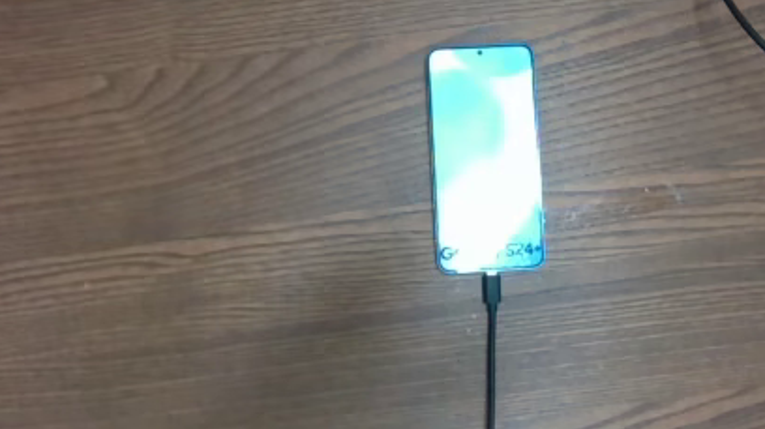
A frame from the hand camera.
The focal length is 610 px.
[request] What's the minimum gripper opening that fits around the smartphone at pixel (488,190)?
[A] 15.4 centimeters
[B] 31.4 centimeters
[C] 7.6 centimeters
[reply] C
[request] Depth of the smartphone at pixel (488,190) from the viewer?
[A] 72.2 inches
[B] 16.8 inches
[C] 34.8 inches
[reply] B
